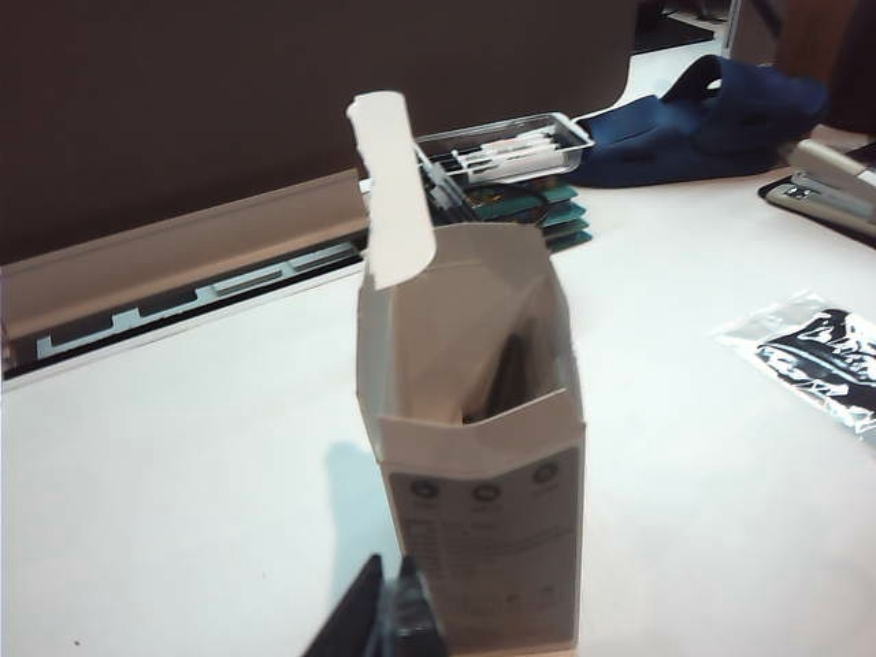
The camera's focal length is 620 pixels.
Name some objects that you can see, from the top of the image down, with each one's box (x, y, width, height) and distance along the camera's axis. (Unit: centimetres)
- clear plastic tray: [416, 112, 177, 74]; 65.9 cm
- stapler: [766, 140, 110, 97]; 63.3 cm
- open cardboard box: [357, 223, 227, 430]; 36.3 cm
- plastic bag: [716, 293, 160, 153]; 49.4 cm

